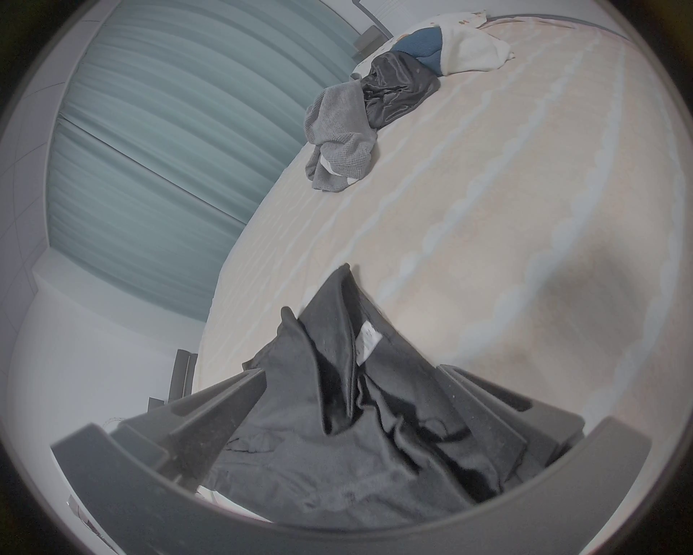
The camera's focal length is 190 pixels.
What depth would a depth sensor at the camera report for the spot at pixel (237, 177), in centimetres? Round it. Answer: 118 cm
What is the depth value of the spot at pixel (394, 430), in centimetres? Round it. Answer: 9 cm
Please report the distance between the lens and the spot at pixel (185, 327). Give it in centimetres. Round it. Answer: 189 cm
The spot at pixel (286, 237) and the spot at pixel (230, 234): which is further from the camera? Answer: The spot at pixel (230, 234)
